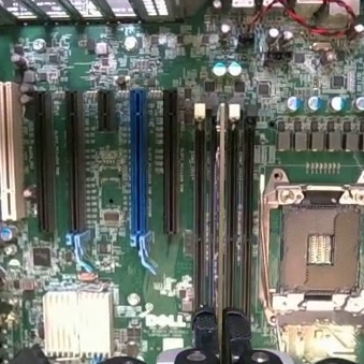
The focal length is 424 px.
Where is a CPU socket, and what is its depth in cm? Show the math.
Location: (318, 248)
Edge pixels: (321, 184), (321, 311)
Apparent span = 311 - 184 = 127 px
Actual span: about 8.2 cm
Depth = focal length * actual span / apparent span = 424 * 8.2 / 127 = 27.4 cm
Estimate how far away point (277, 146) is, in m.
0.265
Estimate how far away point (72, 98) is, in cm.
26.0
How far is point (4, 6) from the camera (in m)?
0.238
